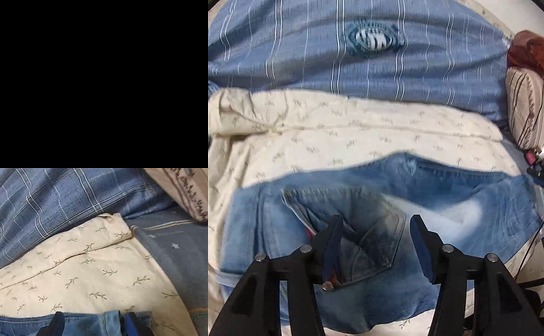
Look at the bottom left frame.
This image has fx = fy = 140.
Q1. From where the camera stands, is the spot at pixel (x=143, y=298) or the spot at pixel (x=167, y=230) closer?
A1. spot at pixel (x=143, y=298)

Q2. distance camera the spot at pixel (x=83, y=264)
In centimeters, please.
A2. 25

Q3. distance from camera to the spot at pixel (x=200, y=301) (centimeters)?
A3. 14

